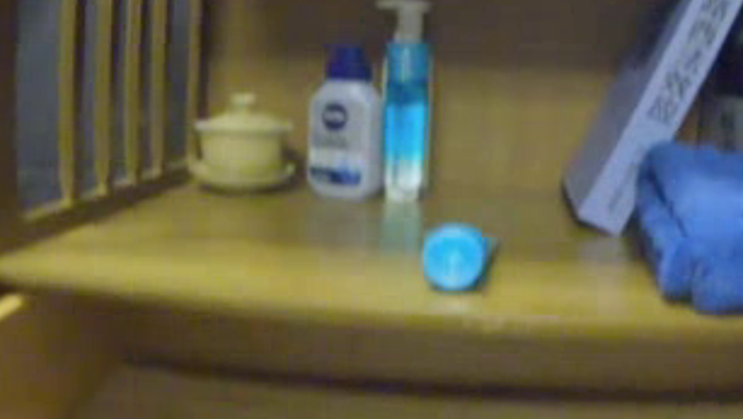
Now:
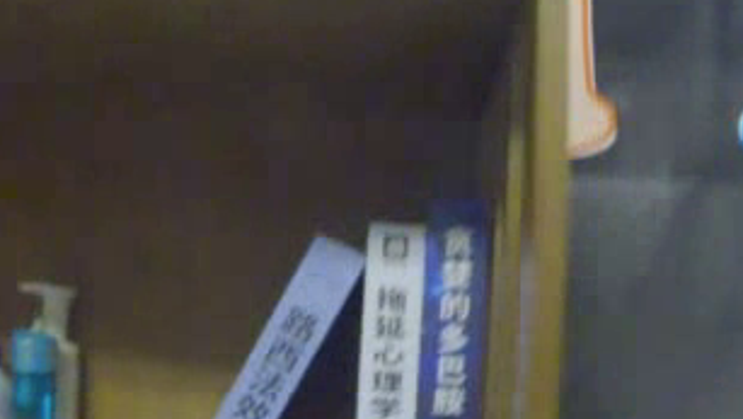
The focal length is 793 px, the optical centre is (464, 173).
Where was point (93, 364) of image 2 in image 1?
[442, 78]
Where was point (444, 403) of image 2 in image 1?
out of view
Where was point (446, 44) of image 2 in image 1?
out of view
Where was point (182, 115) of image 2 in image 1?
out of view
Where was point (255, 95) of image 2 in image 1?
out of view
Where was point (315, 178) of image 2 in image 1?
out of view
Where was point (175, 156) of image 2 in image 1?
out of view
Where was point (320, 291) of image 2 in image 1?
out of view
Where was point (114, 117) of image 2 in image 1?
out of view
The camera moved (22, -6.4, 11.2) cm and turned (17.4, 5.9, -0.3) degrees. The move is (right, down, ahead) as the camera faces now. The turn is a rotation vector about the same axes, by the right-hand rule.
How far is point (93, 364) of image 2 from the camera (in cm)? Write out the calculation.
Same point in image 1: (442, 78)
Lens distortion: too large to triangulate
Depth ≈ 59.4 cm
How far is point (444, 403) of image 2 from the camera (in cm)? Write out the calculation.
Same point in image 1: out of view, so can't triangulate
Depth ≈ 42.2 cm
